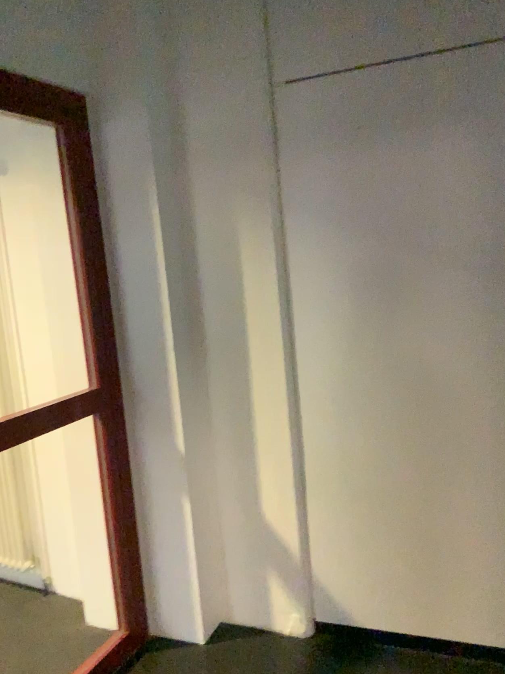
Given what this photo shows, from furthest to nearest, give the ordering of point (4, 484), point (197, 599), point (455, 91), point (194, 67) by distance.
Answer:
point (4, 484) > point (197, 599) > point (194, 67) > point (455, 91)

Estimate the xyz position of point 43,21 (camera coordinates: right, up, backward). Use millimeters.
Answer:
(-705, 1063, -2183)

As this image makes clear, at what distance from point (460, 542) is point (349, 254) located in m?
1.11

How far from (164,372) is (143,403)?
15 cm

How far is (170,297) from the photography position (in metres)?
2.54

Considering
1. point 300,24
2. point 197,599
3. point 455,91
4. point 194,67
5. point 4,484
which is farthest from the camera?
point 4,484

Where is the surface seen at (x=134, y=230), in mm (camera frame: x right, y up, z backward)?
(-448, 403, -2443)

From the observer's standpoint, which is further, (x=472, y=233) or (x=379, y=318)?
(x=379, y=318)

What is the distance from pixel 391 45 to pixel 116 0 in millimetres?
1002

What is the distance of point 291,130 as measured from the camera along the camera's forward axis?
91.9 inches

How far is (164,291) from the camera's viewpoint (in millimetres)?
2514

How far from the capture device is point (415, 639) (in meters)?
2.43

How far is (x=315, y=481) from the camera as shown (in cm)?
250

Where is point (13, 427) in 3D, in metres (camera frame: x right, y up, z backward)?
(-0.77, -0.29, -2.06)

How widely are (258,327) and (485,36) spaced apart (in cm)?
124

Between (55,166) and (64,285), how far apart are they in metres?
0.46

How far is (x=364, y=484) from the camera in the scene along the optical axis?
7.95ft

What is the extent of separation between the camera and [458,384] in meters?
2.23

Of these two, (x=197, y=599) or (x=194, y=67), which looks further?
(x=197, y=599)

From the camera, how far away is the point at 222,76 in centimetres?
239

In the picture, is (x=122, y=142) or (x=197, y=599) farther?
(x=197, y=599)

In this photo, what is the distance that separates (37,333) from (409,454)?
5.56 ft

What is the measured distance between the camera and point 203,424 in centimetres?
259
